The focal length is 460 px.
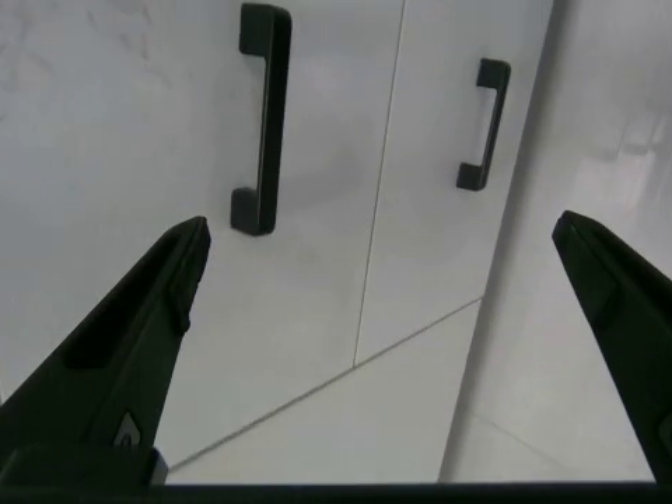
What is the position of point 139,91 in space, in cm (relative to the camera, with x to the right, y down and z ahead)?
(-7.8, -6.4, 18.7)

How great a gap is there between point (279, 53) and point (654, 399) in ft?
0.61

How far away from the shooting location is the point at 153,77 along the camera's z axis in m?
0.19

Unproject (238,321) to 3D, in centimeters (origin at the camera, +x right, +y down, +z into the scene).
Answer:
(-5.3, 3.8, 25.5)

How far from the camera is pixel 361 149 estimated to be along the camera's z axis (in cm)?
27.4

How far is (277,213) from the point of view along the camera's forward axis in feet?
0.82

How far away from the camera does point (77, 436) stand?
6.6 cm

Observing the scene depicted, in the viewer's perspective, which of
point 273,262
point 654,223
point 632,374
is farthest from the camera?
point 654,223

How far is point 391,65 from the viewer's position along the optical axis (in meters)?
0.27

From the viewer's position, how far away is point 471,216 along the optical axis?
374 millimetres

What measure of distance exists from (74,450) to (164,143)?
0.16 metres

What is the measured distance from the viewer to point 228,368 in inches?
10.30

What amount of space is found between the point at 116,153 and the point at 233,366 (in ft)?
0.43

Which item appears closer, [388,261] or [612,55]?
[388,261]

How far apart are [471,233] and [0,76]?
319 millimetres

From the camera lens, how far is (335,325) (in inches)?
12.11

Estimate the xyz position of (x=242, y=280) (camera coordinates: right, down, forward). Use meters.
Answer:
(-0.050, 0.015, 0.249)

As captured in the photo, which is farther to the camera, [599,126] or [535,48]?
[599,126]

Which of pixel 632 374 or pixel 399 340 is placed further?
pixel 399 340

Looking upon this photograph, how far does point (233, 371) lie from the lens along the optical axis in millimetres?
264

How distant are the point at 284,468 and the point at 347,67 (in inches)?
10.42

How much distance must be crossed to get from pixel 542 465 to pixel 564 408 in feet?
0.32

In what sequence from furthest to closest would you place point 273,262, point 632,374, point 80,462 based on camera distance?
point 273,262 → point 632,374 → point 80,462
